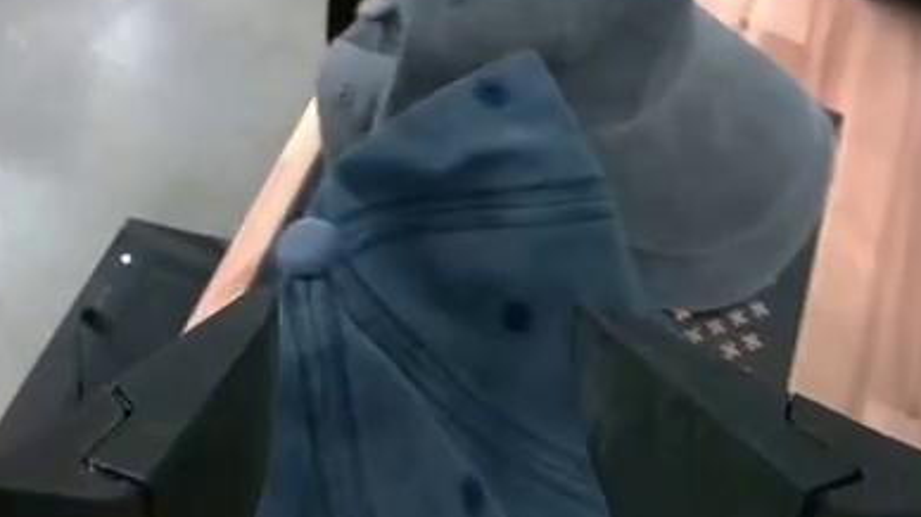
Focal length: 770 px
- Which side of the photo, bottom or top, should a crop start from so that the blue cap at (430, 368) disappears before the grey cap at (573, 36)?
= bottom
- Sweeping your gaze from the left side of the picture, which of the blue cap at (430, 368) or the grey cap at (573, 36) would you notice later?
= the grey cap
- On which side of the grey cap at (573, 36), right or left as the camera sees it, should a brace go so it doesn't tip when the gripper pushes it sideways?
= right
